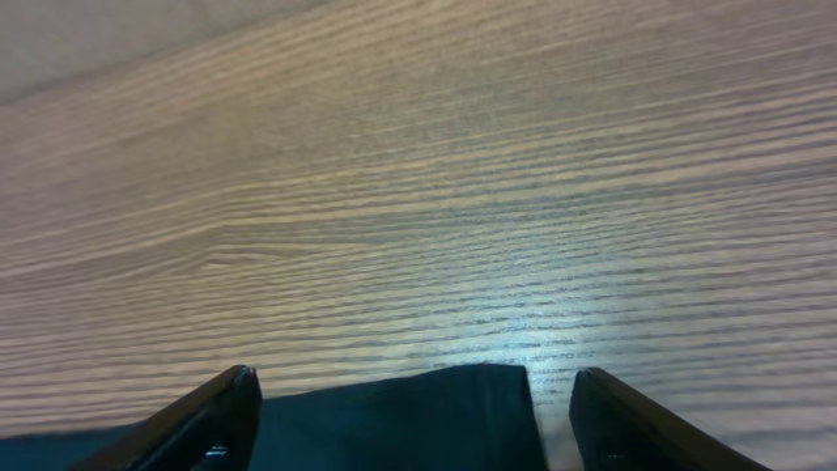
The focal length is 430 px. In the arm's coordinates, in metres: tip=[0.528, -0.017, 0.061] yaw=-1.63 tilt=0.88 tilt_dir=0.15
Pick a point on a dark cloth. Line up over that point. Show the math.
Dark cloth: at (446, 419)
Spot straight below the gripper: (459, 403)
Error right in the picture ≈ -0.005 m
Error up in the picture ≈ -0.006 m
Picture right, in the arm's axes = (cos(yaw), sin(yaw)) = (cos(-1.63), sin(-1.63)) = (-0.059, -0.998)
Picture up, in the arm's axes = (-sin(yaw), cos(yaw)) = (0.998, -0.059)
Move = error right × picture right + error up × picture up = -0.005 × (-0.059, -0.998) + (-0.006) × (0.998, -0.059) = (-0.006, 0.005) m
New position = tip + move = (0.528, -0.017) + (-0.006, 0.005) = (0.522, -0.012) m
Length of the move = √((-0.006)² + 0.005²) = 0.008 m
Lined up before moving (within 0.02 m)? 0.008 < 0.02, so yes
